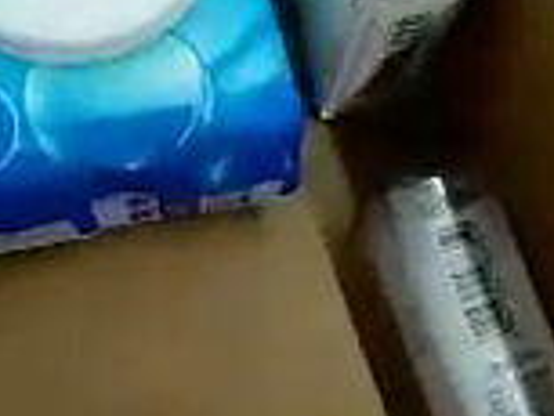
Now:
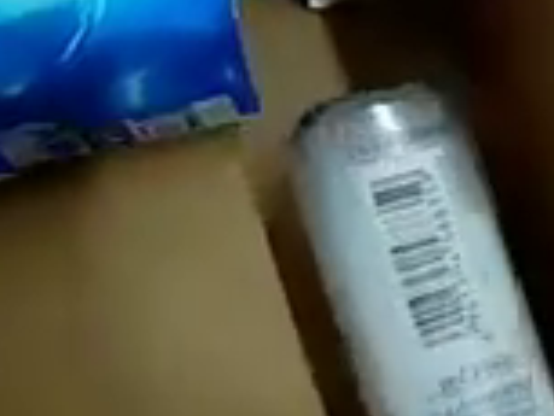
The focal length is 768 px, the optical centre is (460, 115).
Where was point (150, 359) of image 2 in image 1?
[198, 385]
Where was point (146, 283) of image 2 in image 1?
[195, 325]
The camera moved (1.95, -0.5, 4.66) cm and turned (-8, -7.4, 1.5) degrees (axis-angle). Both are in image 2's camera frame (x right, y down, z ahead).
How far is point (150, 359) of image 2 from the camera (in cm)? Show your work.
In image 1: (198, 385)
Lens distortion: too large to triangulate
Depth by eye ≈ 12.7 cm
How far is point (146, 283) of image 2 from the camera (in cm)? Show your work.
In image 1: (195, 325)
Lens distortion: too large to triangulate
Depth by eye ≈ 13.1 cm
